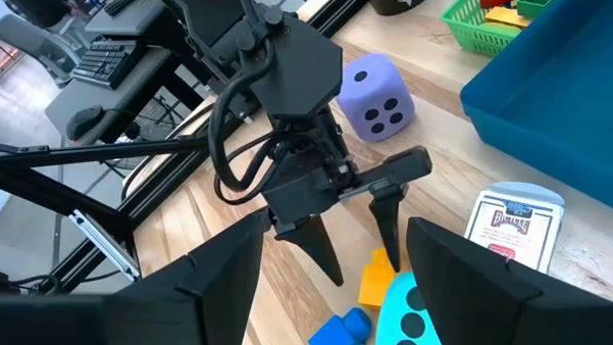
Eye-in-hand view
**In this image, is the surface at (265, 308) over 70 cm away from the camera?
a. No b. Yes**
a.

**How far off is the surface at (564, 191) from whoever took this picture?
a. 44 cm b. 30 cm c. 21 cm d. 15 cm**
b.

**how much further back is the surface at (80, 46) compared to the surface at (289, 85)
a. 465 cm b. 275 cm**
b.

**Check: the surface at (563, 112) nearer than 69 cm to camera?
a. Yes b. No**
a.

